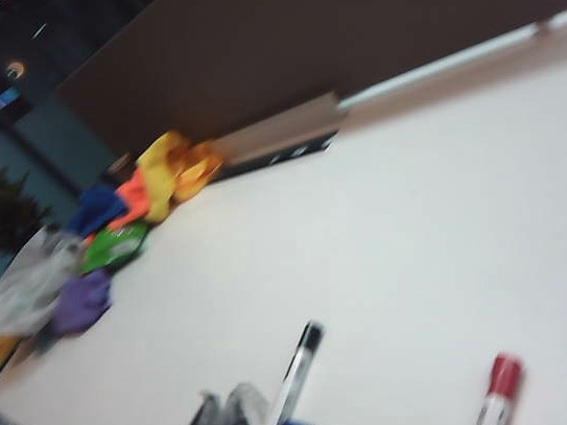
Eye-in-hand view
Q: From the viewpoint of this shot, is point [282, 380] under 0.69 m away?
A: yep
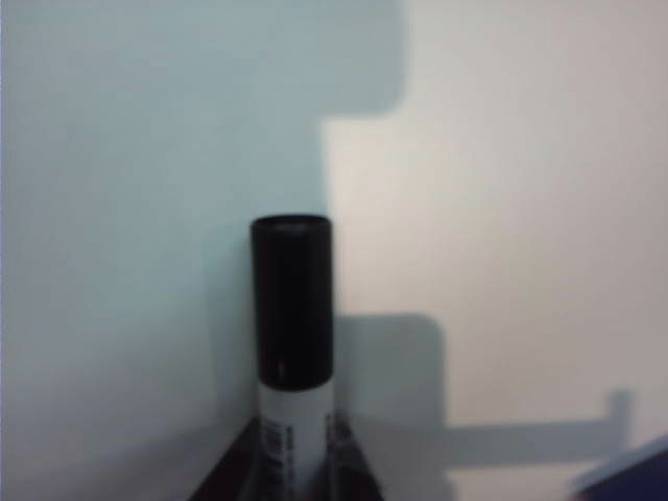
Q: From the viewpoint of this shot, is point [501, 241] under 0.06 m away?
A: nope
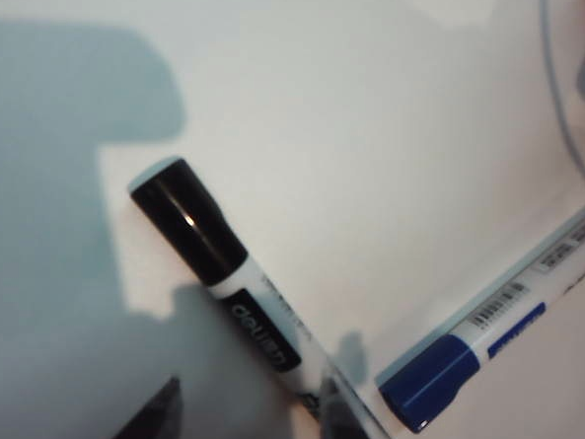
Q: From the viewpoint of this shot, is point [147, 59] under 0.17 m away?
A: yep
